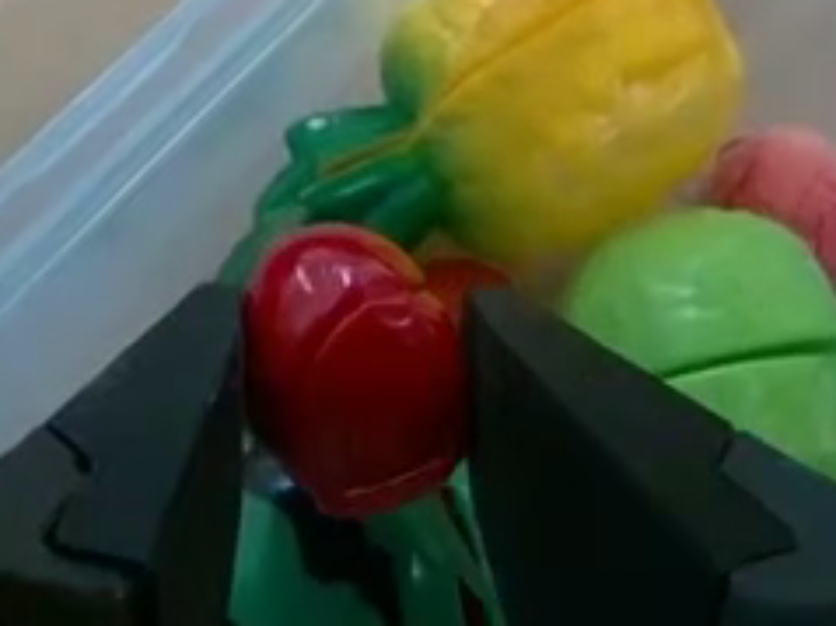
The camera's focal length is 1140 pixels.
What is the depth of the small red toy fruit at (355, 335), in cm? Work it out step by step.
Real size ≈ 2.6 cm
Edges: (355, 229), (355, 519)
Size in pixels = 519 - 229 = 290 px
Depth = focal length × real size / size in pixels = 1140 × 2.6 / 290 = 10.2 cm
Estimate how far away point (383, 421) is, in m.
0.098
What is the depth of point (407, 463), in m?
0.099
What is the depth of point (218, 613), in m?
0.085
